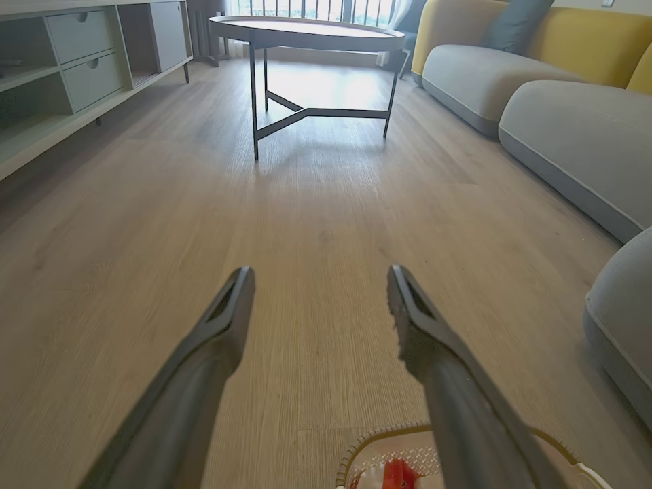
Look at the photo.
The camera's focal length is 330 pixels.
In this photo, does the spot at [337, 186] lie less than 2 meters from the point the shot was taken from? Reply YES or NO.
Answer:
YES
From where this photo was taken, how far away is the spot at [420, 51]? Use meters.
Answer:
Its depth is about 2.530 meters.
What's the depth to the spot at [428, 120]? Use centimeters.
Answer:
Estimated at 191.1 centimeters.
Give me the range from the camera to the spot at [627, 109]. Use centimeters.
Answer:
About 104.2 centimeters from the camera.
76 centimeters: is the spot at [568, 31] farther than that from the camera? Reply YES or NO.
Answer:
YES
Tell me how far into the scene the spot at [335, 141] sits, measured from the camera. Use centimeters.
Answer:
The camera is 156.0 centimeters from the spot at [335, 141].
